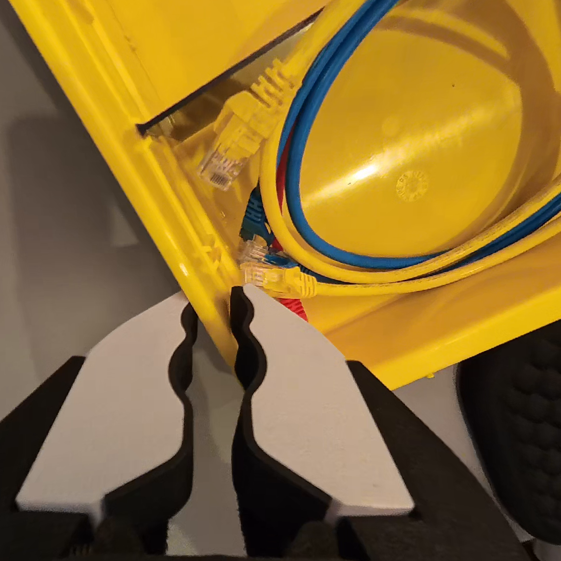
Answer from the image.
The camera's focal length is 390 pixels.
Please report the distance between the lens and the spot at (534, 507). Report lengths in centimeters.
26.4
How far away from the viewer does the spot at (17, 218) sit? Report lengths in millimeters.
194
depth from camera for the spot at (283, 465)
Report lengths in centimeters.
6.7
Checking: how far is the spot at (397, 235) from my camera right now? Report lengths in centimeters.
21.9
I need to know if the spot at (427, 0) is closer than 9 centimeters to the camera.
no
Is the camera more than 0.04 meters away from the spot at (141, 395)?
yes
